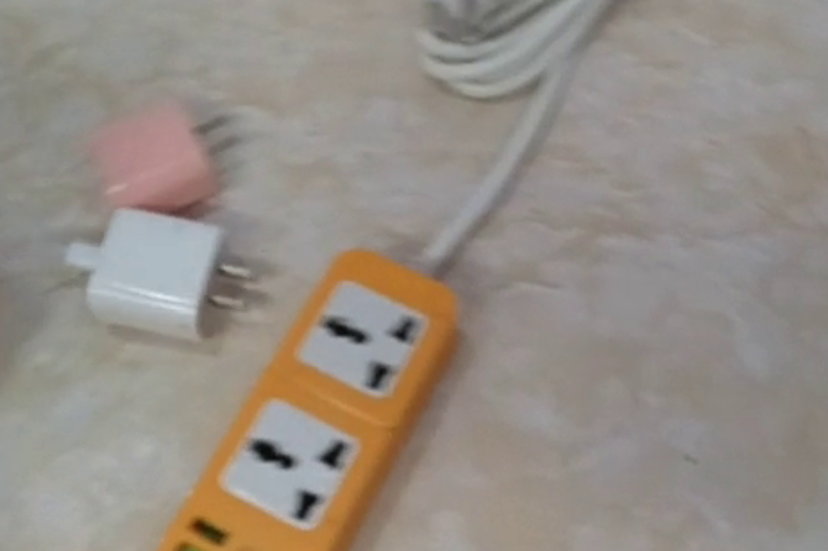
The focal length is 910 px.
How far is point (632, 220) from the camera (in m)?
0.376
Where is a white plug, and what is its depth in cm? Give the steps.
Position in the image: (156, 265)
Edge pixels: (144, 329), (167, 215)
Size in pixels = √((167 - 144)² + (329 - 215)²) = 116 px
Actual size ≈ 4.3 cm
Depth = focal length · actual size / size in pixels = 910 · 4.3 / 116 = 33.7 cm
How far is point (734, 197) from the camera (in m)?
0.385
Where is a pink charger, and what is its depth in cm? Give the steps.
Position in the image: (151, 158)
Edge pixels: (103, 182), (203, 143)
Size in pixels = √((203 - 103)² + (182 - 143)²) = 107 px
Actual size ≈ 4.2 cm
Depth = focal length · actual size / size in pixels = 910 · 4.2 / 107 = 35.7 cm
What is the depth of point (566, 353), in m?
0.345
